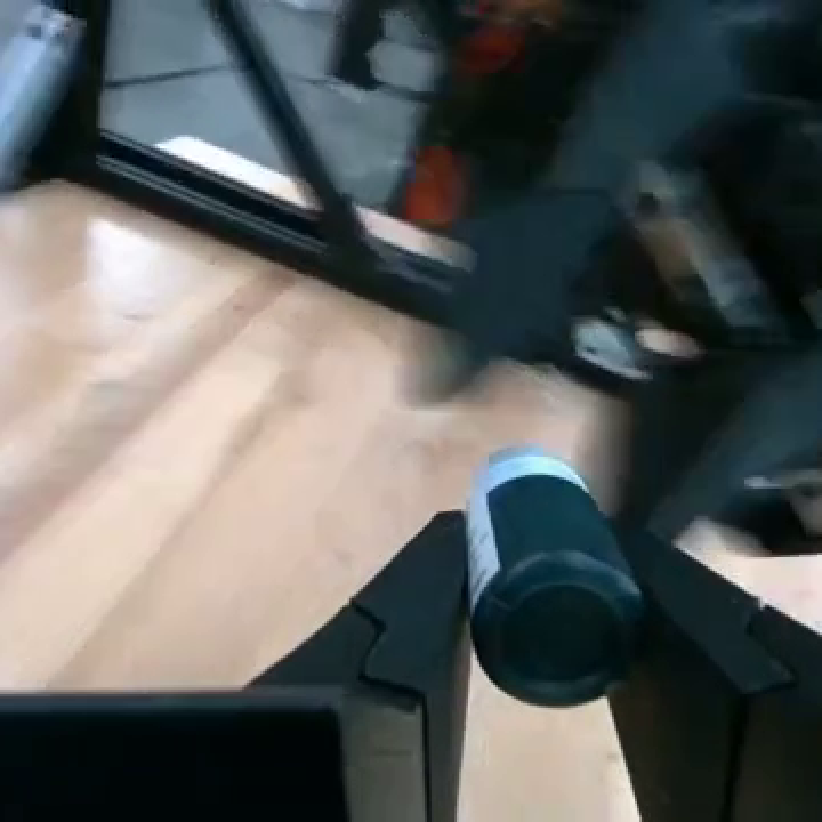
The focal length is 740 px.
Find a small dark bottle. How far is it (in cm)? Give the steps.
Location: (549, 599)
Opposite edges: (470, 580), (632, 574)
Size in pixels = √((632 − 470)² + (580 − 574)²) = 162 px
True size ≈ 1.8 cm
Distance from the camera = focal length × true size ÷ size in pixels = 740 × 1.8 ÷ 162 = 8.2 cm
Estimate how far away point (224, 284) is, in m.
0.475
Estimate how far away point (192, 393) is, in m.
0.373
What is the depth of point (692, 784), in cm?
6.9
